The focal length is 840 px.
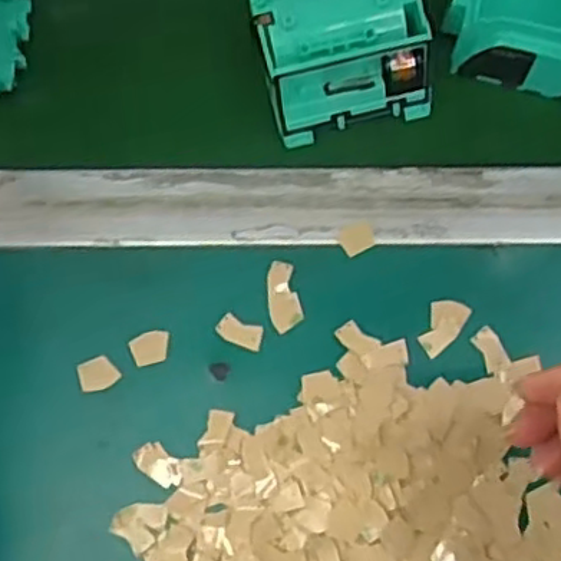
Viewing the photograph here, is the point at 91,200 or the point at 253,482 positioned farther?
the point at 91,200

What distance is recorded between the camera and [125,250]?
395mm

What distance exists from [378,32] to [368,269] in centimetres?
10.4

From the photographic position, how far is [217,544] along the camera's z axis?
0.357m

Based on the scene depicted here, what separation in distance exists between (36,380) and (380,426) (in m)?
0.156

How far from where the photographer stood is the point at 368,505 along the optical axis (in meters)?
0.348

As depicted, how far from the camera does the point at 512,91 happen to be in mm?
413

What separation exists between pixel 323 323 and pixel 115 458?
110mm

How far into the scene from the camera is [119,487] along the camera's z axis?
368mm

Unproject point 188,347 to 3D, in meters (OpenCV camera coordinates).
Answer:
(-0.041, 0.031, 0.380)

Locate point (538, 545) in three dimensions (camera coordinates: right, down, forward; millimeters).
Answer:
(111, 114, 351)

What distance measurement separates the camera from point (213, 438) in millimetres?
369

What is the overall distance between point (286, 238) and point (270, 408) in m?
0.079

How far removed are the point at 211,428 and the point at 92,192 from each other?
4.89 inches

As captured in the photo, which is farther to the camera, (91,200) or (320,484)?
(91,200)

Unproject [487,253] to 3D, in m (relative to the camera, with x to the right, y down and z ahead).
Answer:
(0.096, -0.012, 0.389)

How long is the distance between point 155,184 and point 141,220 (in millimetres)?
19

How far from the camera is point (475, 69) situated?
1.348 ft

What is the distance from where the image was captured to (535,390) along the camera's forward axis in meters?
0.281

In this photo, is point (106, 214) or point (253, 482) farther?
point (106, 214)

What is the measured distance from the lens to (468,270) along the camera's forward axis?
387 millimetres
